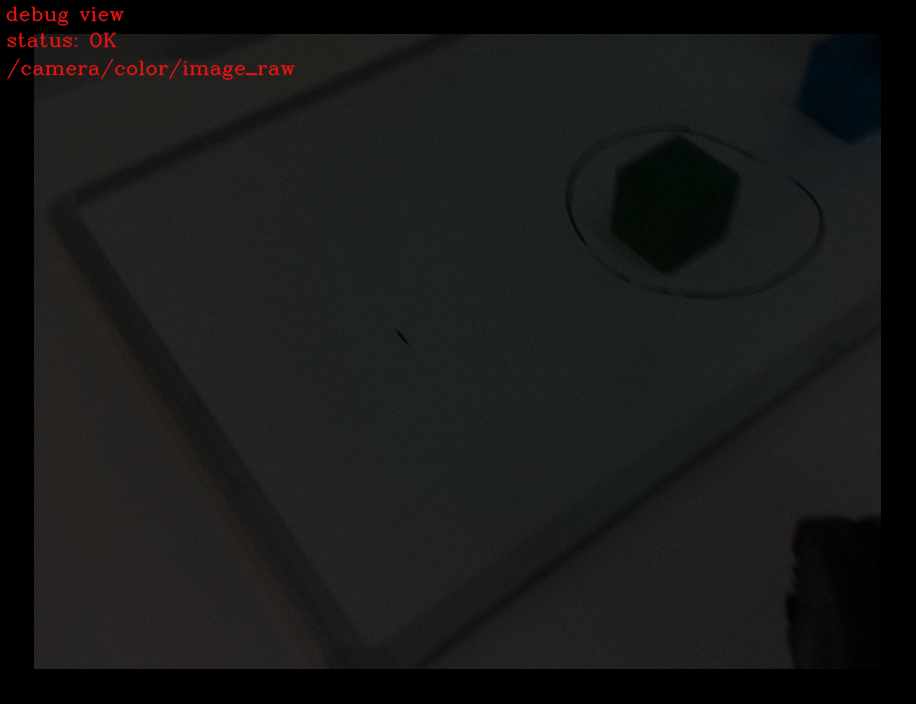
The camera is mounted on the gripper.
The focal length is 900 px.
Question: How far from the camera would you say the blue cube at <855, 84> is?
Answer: approx. 57.5 cm

